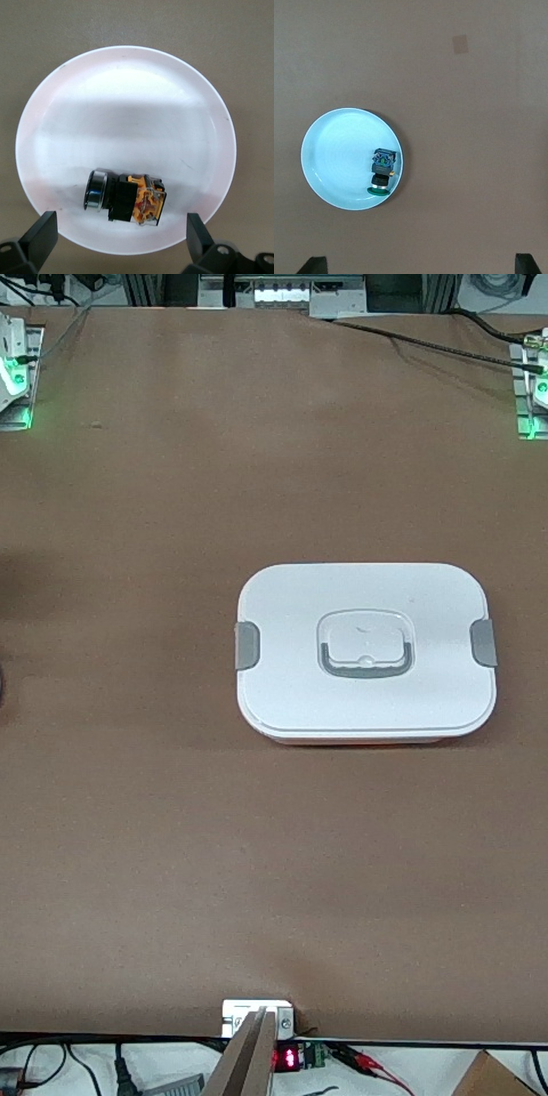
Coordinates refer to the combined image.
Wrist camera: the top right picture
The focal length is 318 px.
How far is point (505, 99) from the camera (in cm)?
54.0
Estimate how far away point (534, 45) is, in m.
0.523
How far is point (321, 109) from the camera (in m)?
0.569
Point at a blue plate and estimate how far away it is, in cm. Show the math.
Pixel: (335, 158)
Endpoints: (301, 159), (403, 159)
Size in the image = 403 - 301 = 102 px
Physical size ≈ 18.5 cm
Depth = focal length · physical size / size in the image = 318 · 18.5 / 102 = 57.7 cm
